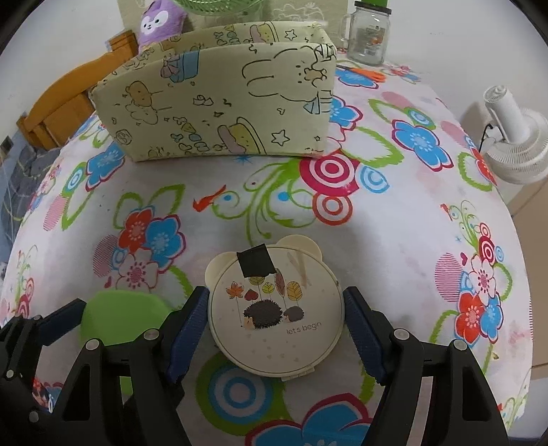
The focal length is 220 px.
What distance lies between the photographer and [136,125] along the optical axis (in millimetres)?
147

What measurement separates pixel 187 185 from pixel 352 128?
6.66 inches

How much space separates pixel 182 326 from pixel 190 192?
116 millimetres

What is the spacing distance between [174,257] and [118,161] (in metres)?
0.163

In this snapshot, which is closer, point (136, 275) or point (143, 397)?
point (143, 397)

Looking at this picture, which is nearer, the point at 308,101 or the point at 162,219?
the point at 308,101

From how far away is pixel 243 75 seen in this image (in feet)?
0.371

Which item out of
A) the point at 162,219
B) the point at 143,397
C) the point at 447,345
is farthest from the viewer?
the point at 162,219

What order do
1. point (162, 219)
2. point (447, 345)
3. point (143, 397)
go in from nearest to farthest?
point (143, 397) → point (447, 345) → point (162, 219)

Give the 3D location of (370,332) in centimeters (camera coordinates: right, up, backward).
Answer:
(3.9, -4.4, -7.4)

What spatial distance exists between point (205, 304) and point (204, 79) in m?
0.136

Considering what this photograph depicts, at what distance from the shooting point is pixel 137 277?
0.133 m

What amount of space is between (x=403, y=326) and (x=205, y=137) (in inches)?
7.77

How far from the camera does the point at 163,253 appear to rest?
0.142 metres

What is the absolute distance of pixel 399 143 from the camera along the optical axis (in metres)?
0.191

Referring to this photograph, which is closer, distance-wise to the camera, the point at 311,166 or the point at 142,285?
the point at 142,285

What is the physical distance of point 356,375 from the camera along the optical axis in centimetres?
9.6

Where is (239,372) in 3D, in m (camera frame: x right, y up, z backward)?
(-0.020, -0.084, -0.101)

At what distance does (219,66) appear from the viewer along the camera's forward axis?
4.20 inches

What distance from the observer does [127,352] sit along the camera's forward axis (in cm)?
6.1

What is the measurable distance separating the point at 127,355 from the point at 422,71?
75.2cm

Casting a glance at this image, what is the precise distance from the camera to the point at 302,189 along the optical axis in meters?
0.163

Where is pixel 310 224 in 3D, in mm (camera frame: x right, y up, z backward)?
(25, -1, -147)
